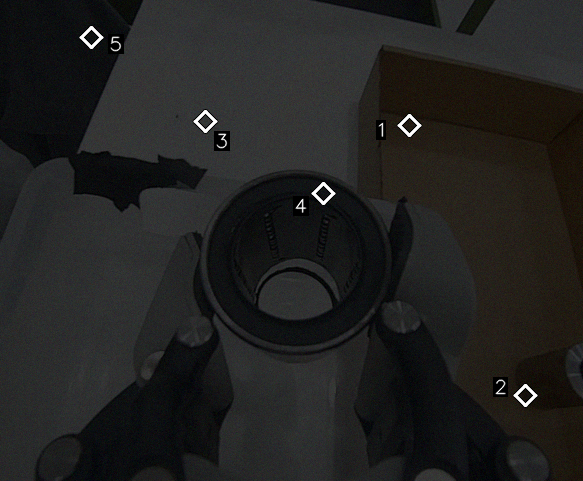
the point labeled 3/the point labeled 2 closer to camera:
the point labeled 2
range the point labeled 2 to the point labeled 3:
34.0 centimeters
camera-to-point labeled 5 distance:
40.4 centimeters
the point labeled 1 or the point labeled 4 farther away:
the point labeled 1
